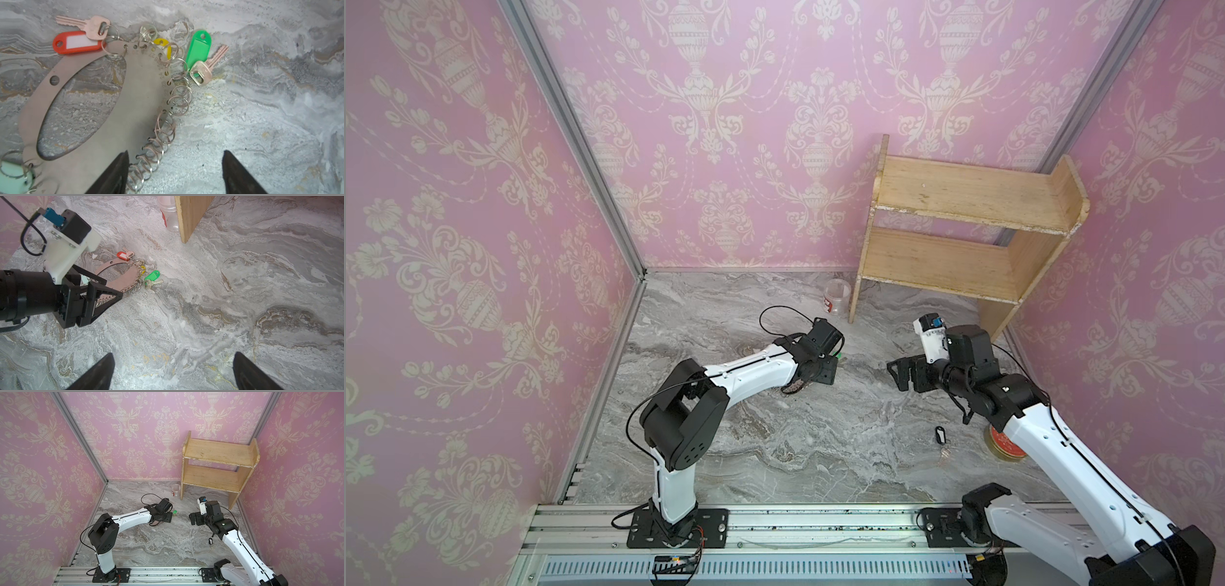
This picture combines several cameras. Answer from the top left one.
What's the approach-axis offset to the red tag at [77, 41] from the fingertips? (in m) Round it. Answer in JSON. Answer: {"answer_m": 0.08}
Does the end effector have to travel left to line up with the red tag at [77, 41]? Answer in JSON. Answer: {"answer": true}
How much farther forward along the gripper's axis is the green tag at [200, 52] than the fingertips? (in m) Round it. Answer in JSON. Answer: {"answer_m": 0.09}
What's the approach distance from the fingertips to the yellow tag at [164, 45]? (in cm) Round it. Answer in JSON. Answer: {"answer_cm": 9}
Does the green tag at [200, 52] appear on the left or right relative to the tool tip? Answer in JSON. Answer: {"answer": "right"}
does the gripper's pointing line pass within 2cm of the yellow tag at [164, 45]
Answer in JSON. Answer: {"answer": false}
